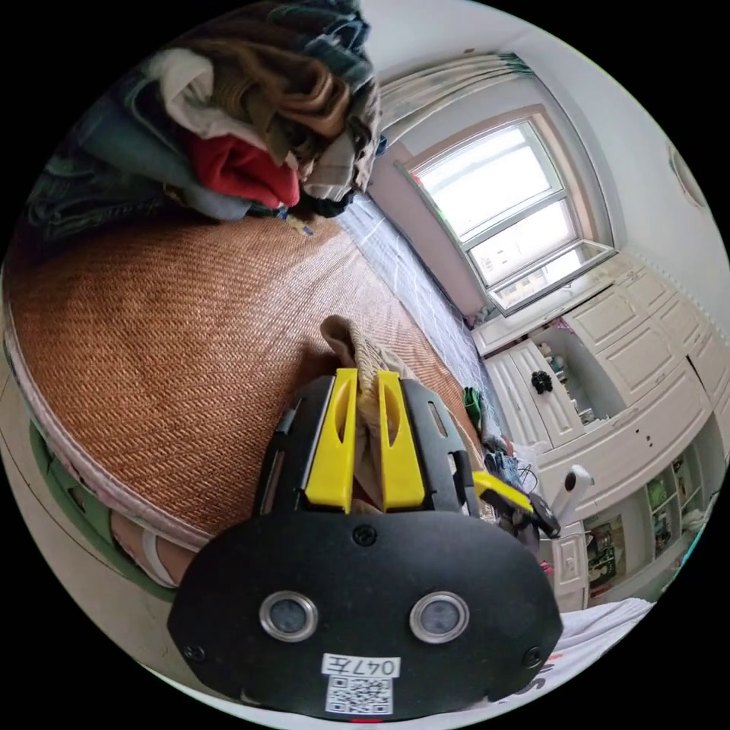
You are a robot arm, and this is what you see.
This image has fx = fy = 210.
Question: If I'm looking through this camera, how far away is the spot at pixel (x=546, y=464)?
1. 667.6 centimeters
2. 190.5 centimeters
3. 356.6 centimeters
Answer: 2.

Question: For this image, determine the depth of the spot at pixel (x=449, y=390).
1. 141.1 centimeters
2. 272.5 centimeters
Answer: 1.

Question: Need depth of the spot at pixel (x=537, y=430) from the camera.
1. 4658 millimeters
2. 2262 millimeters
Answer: 2.

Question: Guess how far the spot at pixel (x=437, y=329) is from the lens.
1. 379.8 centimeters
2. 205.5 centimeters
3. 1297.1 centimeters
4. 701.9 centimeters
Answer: 2.

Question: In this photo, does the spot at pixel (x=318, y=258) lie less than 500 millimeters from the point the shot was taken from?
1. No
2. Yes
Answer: 1.

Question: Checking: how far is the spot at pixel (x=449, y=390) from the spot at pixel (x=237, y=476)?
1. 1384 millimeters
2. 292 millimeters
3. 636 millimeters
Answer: 1.

